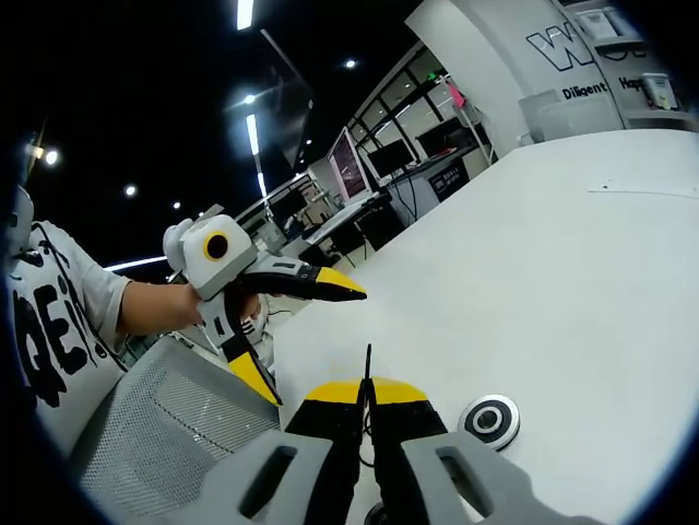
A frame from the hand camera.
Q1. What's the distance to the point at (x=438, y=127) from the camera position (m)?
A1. 2.616 metres

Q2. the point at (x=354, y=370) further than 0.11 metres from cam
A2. Yes

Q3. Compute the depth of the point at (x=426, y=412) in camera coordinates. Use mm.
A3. 68 millimetres

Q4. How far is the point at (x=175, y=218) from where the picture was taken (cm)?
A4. 320.2 centimetres

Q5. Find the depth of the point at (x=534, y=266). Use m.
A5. 0.215 metres

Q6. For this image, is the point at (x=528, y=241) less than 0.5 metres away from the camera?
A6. Yes

